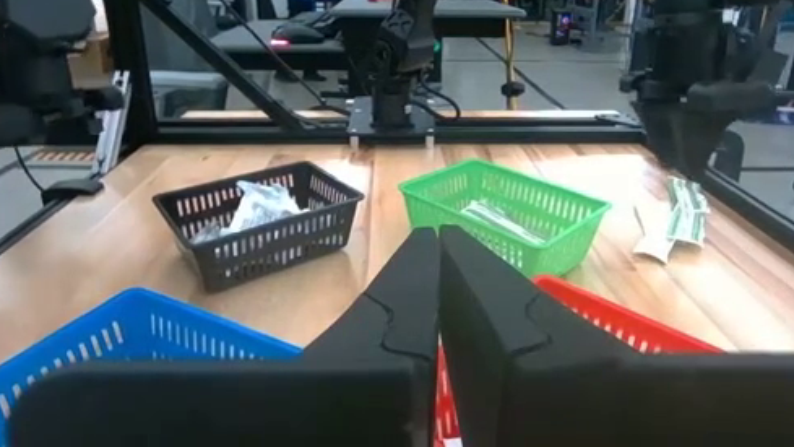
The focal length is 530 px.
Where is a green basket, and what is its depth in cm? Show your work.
Position in the image: (559, 213)
Edge pixels: (404, 183), (588, 246)
Apparent size = sqrt((588 - 404)**2 + (246 - 183)**2) = 194 px
Actual size ~ 16.9 cm
Depth = focal length * actual size / apparent size = 530 * 16.9 / 194 = 46.2 cm
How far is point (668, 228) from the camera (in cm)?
51.2
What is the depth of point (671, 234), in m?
0.500
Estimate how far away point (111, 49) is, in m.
0.710
